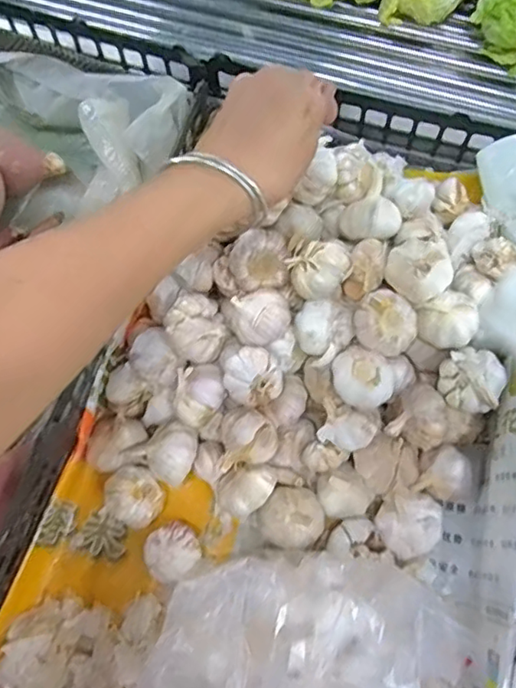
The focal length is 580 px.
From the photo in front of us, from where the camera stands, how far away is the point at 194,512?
1.709ft

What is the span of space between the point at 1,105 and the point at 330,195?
0.460m

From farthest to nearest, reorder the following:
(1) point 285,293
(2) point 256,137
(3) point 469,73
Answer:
(3) point 469,73
(1) point 285,293
(2) point 256,137

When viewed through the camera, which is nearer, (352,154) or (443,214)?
(352,154)

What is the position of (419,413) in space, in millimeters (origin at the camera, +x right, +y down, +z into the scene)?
(128, 55, 461)

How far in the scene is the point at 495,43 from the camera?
0.865m

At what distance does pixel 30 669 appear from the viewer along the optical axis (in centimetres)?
46.2

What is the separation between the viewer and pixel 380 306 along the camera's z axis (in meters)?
0.461

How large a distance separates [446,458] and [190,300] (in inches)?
9.83

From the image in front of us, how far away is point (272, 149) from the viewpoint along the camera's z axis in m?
0.346

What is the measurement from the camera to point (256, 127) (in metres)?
0.351

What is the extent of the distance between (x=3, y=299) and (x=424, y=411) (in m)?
0.324

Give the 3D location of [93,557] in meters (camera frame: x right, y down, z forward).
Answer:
(-0.141, 0.184, 0.507)

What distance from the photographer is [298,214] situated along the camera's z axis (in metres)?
0.490

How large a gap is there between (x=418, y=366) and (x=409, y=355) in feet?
0.042

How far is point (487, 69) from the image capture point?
879mm

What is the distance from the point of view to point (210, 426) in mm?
513

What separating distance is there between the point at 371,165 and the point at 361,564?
0.325m

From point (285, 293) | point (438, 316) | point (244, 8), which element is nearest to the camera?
point (438, 316)

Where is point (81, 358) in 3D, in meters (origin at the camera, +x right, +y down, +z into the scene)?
(-0.091, 0.008, 0.305)

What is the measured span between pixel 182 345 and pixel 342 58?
0.599m

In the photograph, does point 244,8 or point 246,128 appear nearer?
point 246,128

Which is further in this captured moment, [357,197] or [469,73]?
[469,73]
